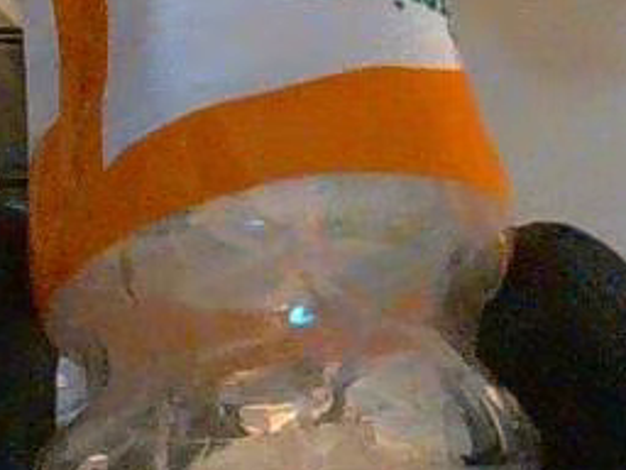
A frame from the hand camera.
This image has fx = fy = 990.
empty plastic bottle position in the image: 260,219
